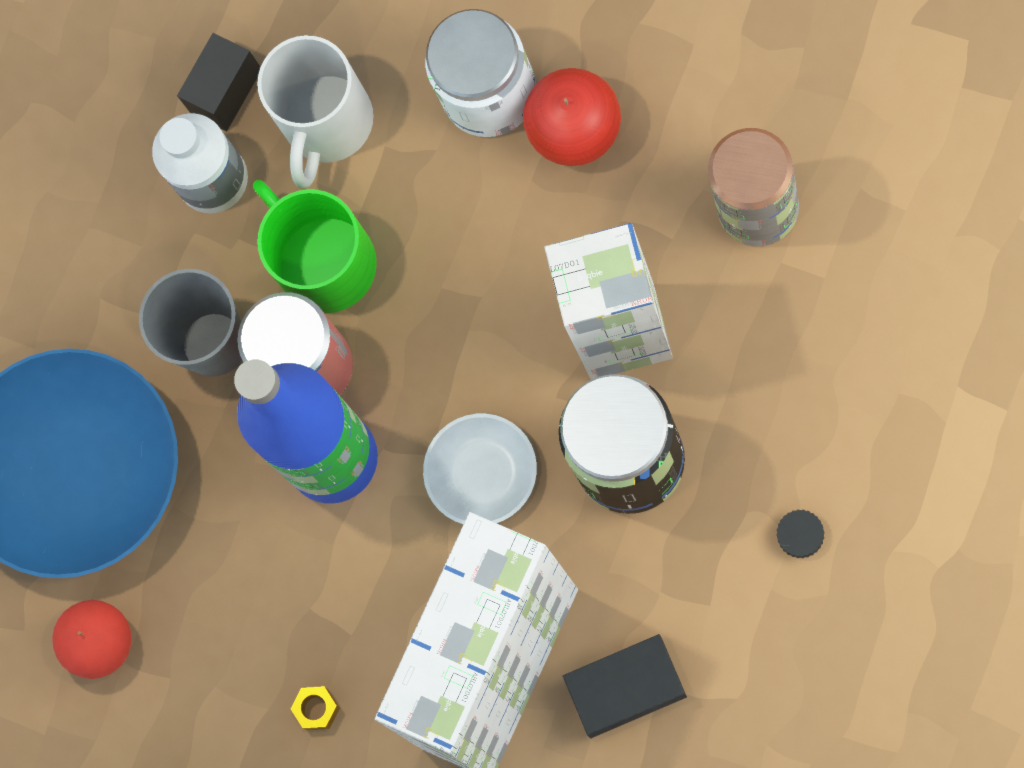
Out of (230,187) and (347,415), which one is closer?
(347,415)

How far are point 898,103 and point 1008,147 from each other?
9.6 cm

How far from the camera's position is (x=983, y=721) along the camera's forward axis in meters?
2.465

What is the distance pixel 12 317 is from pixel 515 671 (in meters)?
0.552

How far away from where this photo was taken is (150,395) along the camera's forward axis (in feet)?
8.416

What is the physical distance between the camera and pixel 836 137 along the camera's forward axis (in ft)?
8.464

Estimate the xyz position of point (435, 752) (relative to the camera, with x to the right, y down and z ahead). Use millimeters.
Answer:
(-59, 283, 2429)

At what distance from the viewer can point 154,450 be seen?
101.61 inches

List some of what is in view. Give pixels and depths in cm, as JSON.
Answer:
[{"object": "box", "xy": [624, 686], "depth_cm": 248.1}, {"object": "block", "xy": [219, 81], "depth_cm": 260.6}]

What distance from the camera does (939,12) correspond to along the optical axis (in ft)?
8.500

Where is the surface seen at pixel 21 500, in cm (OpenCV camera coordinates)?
(-40.2, 9.6, 259.8)

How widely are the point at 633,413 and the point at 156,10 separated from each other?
1.923ft

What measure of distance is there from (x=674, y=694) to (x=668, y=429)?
21.5cm

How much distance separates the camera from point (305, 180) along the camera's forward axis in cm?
257.1

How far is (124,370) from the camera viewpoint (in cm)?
256.8

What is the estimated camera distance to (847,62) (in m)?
2.592

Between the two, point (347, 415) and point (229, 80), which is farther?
point (229, 80)
